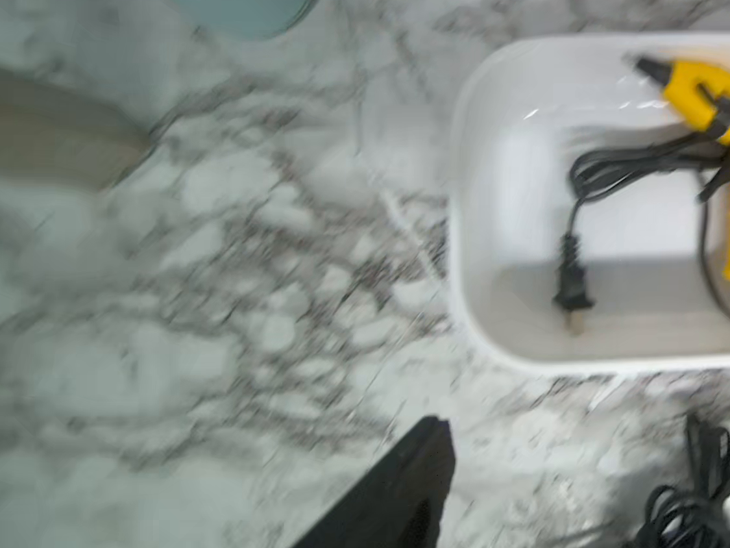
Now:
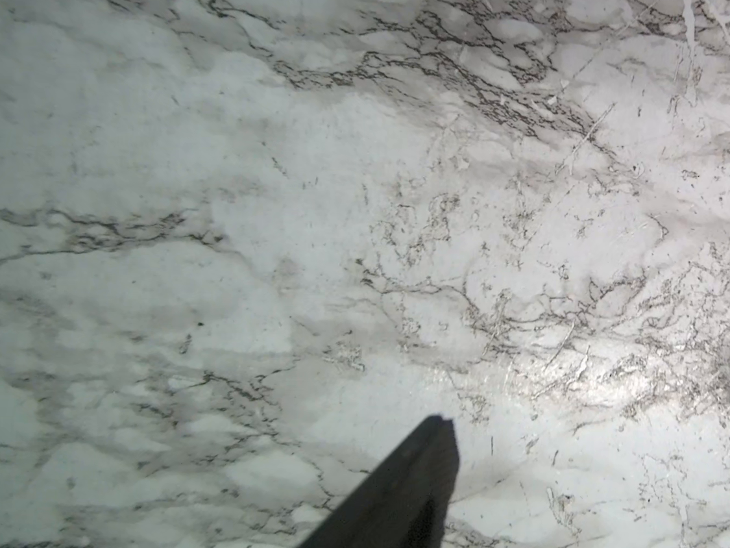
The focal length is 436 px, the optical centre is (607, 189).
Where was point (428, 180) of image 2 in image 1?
[247, 520]
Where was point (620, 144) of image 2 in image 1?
hidden
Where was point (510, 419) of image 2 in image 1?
out of view
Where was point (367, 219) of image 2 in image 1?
out of view
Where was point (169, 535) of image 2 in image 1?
out of view
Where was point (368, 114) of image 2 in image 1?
[190, 476]
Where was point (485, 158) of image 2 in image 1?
[294, 484]
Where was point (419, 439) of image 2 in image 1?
on the gripper
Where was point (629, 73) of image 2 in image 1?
[405, 372]
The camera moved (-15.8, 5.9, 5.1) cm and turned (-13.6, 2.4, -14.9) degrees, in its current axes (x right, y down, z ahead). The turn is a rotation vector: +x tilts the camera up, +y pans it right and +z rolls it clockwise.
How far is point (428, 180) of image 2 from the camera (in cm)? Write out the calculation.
Same point in image 1: (247, 520)
Lens distortion: small, but non-square pixels can throw off triangulation
Estimated depth ≈ 21.5 cm
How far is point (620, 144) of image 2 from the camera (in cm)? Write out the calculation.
Same point in image 1: hidden, so can't triangulate
Estimated depth ≈ 22.2 cm
